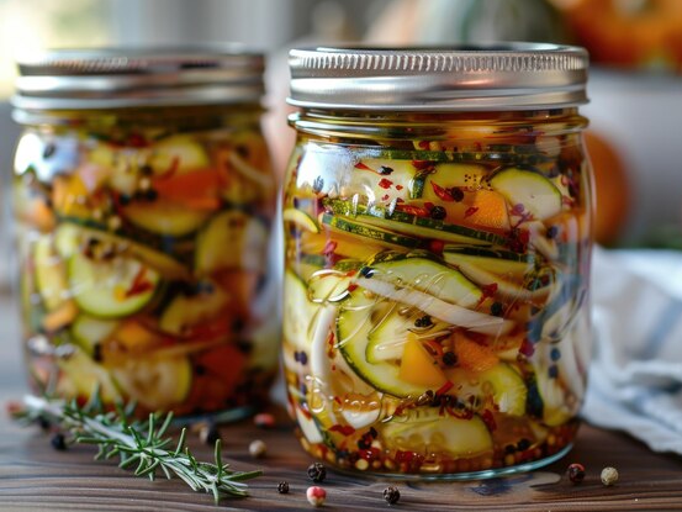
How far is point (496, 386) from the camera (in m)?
0.492
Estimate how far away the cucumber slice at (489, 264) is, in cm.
48.6
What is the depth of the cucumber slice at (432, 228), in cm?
48.1
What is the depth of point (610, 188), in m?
0.827
